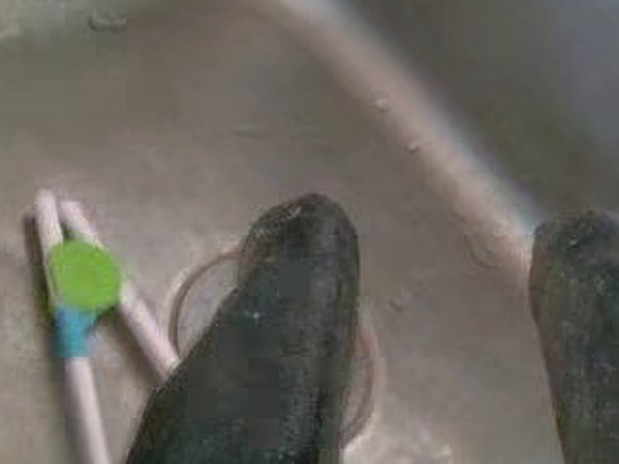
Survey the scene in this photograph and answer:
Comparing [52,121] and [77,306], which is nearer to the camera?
[77,306]

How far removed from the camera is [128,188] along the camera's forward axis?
0.32 meters

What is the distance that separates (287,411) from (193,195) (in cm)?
27.5

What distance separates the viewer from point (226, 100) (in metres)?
0.37

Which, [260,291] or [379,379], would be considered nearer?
[260,291]

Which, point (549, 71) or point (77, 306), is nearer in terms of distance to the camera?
point (77, 306)

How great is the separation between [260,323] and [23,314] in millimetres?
226

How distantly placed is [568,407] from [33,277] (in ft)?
0.78

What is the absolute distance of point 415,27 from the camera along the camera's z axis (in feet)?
1.19

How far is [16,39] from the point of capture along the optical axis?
0.32m

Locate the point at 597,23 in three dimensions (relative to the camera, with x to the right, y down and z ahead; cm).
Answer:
(12.1, -8.7, 30.6)

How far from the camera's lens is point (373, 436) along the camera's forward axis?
0.31 metres

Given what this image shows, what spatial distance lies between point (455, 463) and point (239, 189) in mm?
150

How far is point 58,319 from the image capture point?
0.27 m

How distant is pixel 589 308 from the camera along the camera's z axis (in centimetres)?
7.6

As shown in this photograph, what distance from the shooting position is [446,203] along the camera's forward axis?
1.251 feet

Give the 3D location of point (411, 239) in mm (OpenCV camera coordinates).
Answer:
(51, 3, 372)

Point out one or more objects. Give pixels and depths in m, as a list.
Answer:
- chopsticks (85, 321): 0.276 m
